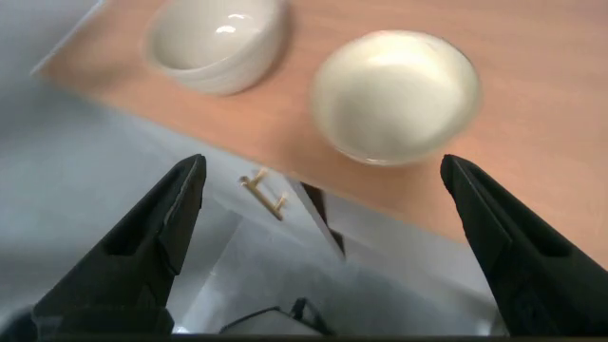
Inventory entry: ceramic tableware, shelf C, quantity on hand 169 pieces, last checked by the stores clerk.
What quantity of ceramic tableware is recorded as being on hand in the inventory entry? The entry records 169 pieces on hand.
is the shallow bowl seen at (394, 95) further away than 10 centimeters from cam Yes
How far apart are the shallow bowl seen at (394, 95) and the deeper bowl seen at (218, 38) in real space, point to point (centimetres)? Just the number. 21.6
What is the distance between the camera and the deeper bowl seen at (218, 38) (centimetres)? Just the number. 36.6
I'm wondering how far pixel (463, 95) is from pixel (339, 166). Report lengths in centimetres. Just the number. 12.6
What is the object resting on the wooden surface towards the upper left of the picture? It is a white bowl.
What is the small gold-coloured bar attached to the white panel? A handle
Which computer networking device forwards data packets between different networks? A router
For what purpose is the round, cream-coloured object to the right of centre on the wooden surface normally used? Holding food
